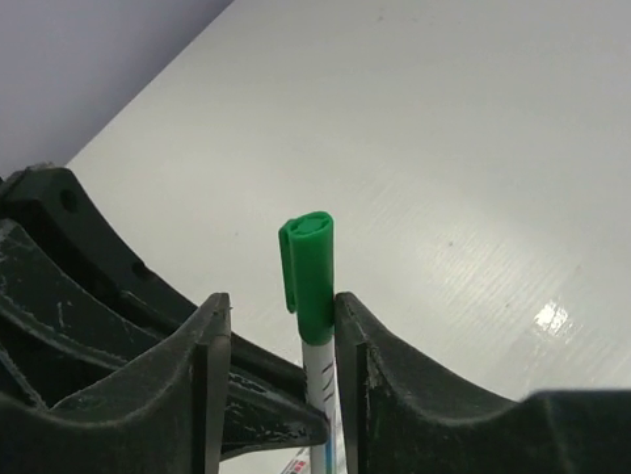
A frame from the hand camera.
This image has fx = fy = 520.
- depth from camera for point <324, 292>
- approx. 14.0 cm
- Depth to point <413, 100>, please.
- approx. 46.8 cm
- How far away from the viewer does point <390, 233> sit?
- approx. 40.5 cm
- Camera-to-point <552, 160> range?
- approx. 38.7 cm
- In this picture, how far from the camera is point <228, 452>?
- approx. 17.5 cm
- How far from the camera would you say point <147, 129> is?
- approx. 60.3 cm
